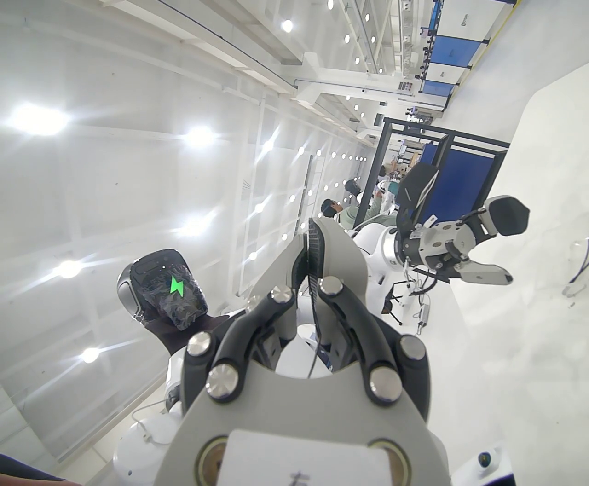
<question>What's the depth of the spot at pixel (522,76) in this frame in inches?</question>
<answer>90.5 inches</answer>
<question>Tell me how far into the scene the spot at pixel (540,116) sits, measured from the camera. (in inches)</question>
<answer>19.1 inches</answer>
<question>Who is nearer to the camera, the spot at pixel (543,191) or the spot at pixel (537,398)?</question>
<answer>The spot at pixel (537,398)</answer>
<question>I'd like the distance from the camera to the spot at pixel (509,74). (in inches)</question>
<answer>106.0 inches</answer>
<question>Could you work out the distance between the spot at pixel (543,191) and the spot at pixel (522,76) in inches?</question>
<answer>125.7 inches</answer>
